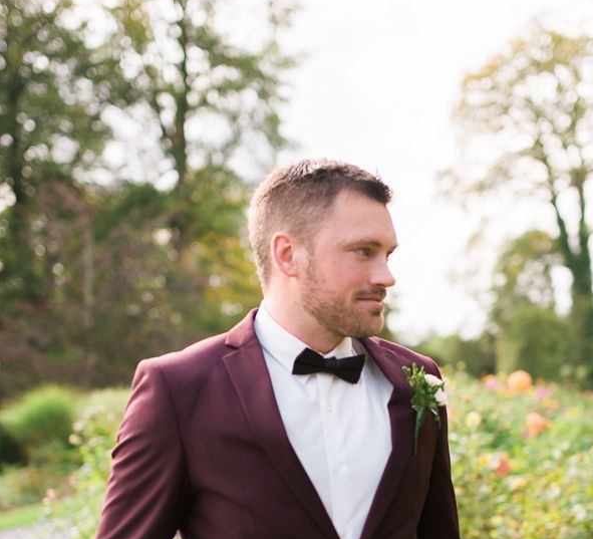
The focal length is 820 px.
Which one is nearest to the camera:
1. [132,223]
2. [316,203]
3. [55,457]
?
[316,203]

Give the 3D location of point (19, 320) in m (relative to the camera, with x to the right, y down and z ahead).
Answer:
(-5.78, 1.07, 17.22)

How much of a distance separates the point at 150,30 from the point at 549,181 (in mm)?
12732

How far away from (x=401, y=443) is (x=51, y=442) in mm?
11203

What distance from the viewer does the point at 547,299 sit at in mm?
26662

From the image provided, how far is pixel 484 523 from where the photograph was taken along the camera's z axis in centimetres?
401

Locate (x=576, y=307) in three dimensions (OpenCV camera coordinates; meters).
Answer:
(7.44, 1.01, 21.84)

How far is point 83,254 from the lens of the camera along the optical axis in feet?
58.0

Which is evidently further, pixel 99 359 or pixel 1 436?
pixel 99 359

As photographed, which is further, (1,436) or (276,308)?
(1,436)

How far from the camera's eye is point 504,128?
25816mm

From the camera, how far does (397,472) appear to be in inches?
72.4

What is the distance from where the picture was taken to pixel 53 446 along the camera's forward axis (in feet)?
38.9

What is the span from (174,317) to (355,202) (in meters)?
16.8

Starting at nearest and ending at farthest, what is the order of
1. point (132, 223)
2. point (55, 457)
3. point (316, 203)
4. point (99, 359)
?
point (316, 203) < point (55, 457) < point (99, 359) < point (132, 223)

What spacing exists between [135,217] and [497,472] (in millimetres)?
16867

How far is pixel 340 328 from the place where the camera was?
186 centimetres

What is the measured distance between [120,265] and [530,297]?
47.1 ft

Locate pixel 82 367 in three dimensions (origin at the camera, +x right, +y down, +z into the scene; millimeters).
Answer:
(-4210, 1936, 16270)

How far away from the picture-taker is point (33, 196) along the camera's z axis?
20619mm

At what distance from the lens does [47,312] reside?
1720cm

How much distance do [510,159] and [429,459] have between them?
2462 cm
